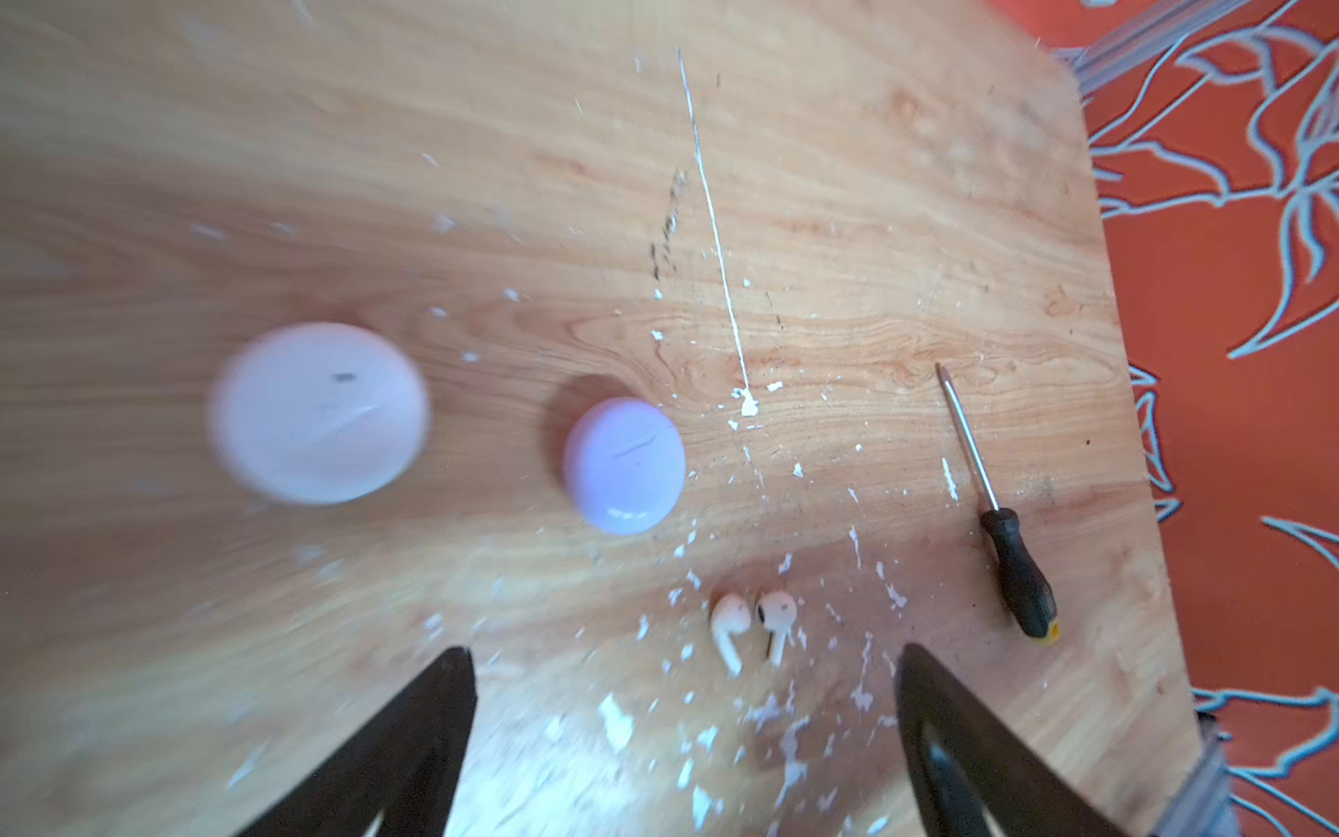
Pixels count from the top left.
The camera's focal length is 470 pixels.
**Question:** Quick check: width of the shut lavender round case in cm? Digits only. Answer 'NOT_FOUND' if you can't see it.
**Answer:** 4.9

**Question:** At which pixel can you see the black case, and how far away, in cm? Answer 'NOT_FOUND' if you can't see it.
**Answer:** NOT_FOUND

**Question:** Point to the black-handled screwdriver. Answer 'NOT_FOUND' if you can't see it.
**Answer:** column 1015, row 559

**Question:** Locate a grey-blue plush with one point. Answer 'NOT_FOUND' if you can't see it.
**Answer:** NOT_FOUND

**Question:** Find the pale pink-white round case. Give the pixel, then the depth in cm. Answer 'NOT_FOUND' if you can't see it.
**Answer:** column 319, row 413, 13.1 cm

